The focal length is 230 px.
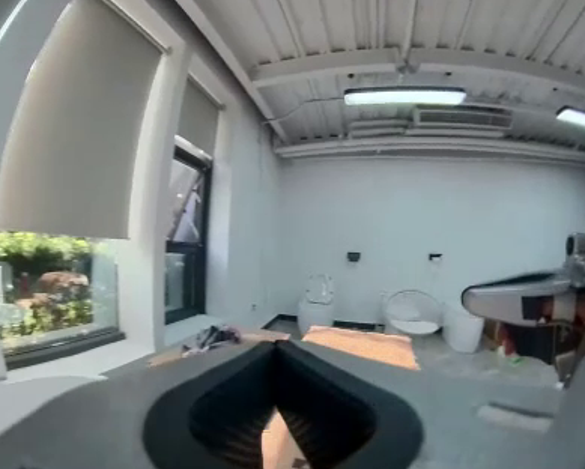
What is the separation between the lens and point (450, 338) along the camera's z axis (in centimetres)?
234.8

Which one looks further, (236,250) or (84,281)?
(236,250)

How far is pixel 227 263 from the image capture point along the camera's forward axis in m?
2.019

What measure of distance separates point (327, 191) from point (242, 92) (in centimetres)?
179.9

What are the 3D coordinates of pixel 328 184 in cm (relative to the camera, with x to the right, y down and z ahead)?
(54.2, -75.2, 333.0)

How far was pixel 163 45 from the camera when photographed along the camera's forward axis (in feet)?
4.005

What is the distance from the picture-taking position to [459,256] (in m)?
2.776

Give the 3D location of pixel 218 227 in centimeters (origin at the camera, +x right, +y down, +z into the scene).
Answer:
(-69.0, -6.4, 205.4)

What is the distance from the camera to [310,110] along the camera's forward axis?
2.706 meters

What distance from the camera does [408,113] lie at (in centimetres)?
257.5

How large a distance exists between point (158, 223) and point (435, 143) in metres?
3.137

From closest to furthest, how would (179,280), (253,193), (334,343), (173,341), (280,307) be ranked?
(334,343) → (173,341) → (179,280) → (253,193) → (280,307)

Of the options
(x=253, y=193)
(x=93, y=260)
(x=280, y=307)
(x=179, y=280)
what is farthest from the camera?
(x=280, y=307)

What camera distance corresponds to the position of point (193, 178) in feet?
6.774

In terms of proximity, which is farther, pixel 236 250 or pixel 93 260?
pixel 236 250

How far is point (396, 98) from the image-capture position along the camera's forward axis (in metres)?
1.866

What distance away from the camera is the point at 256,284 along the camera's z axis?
8.671 ft

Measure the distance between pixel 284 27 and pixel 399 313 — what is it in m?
3.132

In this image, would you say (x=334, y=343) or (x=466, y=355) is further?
(x=466, y=355)

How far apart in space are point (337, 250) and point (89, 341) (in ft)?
9.697

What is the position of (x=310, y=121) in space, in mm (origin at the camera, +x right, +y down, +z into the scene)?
(266, -1586, 2972)

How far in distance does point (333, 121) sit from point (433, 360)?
318.2 cm

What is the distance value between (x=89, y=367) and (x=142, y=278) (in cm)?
58.8
